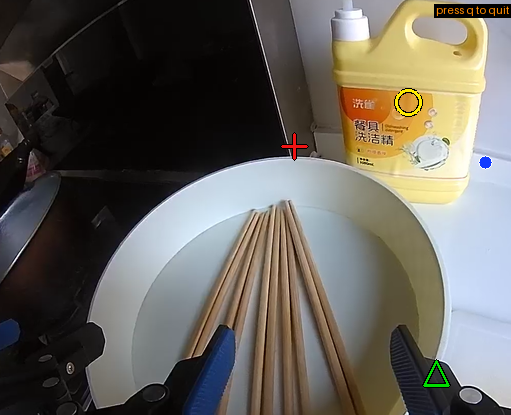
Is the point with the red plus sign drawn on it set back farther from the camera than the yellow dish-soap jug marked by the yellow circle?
yep
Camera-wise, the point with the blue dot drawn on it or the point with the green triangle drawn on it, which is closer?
The point with the green triangle drawn on it, by the look of it.
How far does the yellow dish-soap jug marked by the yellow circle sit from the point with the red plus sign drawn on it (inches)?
roughly 6.3 inches
